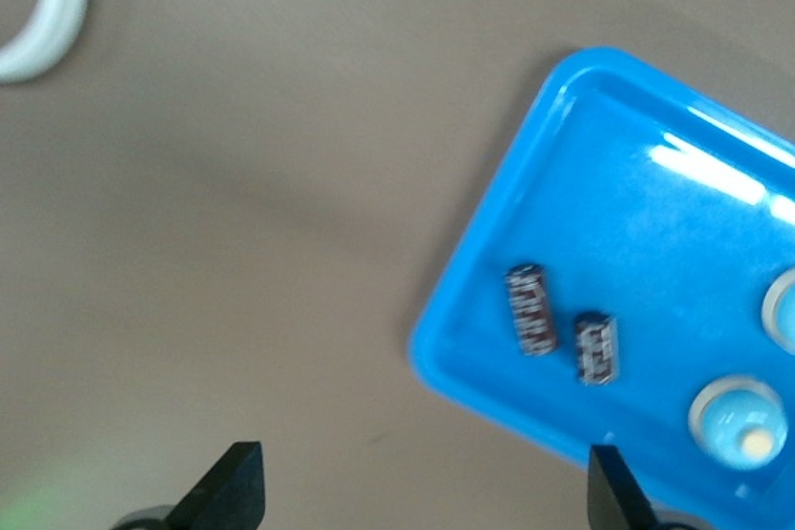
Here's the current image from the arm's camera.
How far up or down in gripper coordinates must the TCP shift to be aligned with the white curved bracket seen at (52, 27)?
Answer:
up: 8.1 inches
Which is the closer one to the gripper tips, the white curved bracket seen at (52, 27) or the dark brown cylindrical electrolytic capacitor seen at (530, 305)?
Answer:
dark brown cylindrical electrolytic capacitor
